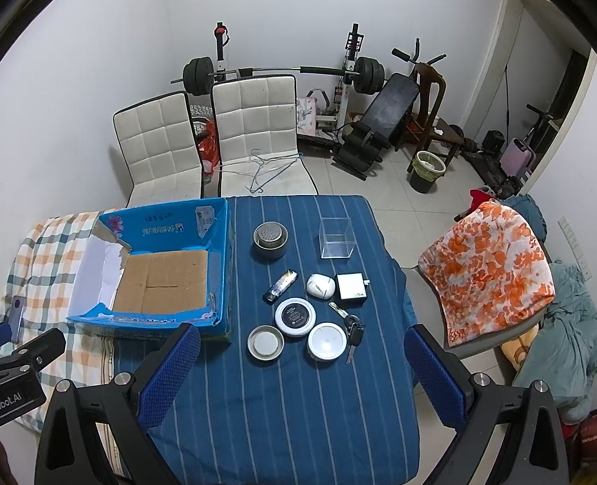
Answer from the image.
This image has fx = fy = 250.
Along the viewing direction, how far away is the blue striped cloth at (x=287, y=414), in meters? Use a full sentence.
The blue striped cloth at (x=287, y=414) has a depth from the camera of 0.339 m.
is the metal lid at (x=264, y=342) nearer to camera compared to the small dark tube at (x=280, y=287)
yes
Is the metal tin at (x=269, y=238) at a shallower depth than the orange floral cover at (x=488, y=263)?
yes
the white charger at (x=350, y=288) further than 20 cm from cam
yes
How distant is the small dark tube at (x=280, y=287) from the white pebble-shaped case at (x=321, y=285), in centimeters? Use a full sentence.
The actual distance between the white pebble-shaped case at (x=321, y=285) and the small dark tube at (x=280, y=287) is close to 7.9 cm.
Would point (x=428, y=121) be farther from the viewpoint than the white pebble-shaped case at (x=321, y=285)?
yes
